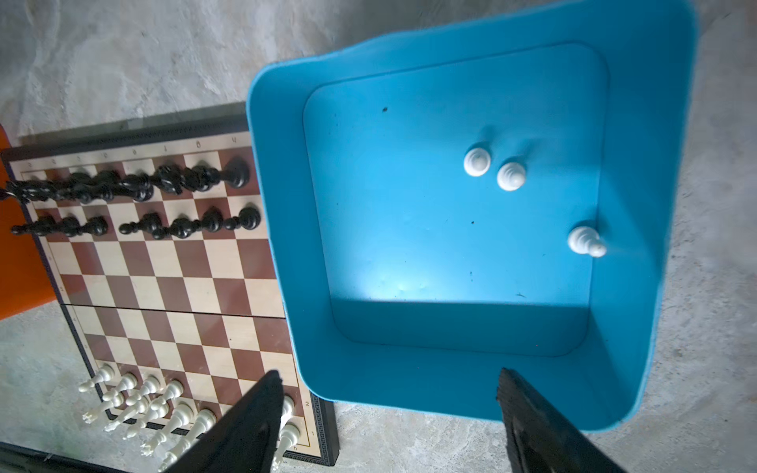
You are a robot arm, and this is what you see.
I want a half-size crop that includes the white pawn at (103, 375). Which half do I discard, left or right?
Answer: right
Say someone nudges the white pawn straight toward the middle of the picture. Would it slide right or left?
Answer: right
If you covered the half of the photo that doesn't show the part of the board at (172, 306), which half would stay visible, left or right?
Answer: left
